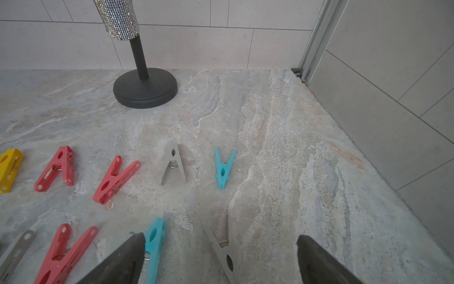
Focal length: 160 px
**What is the distance between the camera and the grey peg at (x=226, y=248), in meters?**
0.142 m

**Compute the lateral displacement of the grey peg at (x=226, y=248) from the center of the fingertips. Use meters.**
0.005 m right

**how far is the teal peg at (x=154, y=242) off the gripper centerline, left or right, in meters?**
0.059 m left

**I want to point straight at the grey peg at (x=226, y=248). In my camera view, up or down?**
down

**wrist cam says up or down from the gripper axis for the teal peg at (x=154, y=242)?**
down

